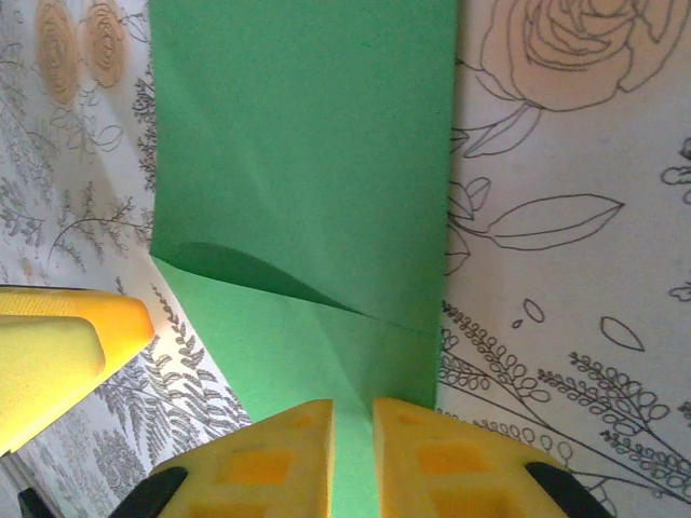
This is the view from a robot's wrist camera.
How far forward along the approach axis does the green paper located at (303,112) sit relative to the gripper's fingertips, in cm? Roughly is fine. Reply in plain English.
Around 3 cm forward.

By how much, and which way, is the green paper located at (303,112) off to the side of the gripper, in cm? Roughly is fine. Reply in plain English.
It comes to 1 cm to the left.

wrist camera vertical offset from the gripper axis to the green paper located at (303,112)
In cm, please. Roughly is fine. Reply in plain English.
Estimate: 6 cm up.

